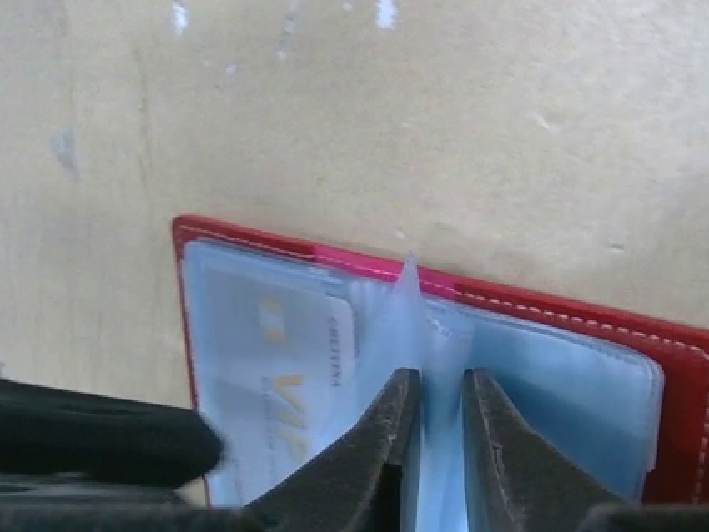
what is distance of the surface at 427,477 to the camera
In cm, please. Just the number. 16.1
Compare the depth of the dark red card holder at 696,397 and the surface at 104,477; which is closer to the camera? dark red card holder at 696,397
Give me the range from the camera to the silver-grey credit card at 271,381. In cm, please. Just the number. 19.4
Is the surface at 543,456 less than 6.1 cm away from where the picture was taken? no
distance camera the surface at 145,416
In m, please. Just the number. 0.155
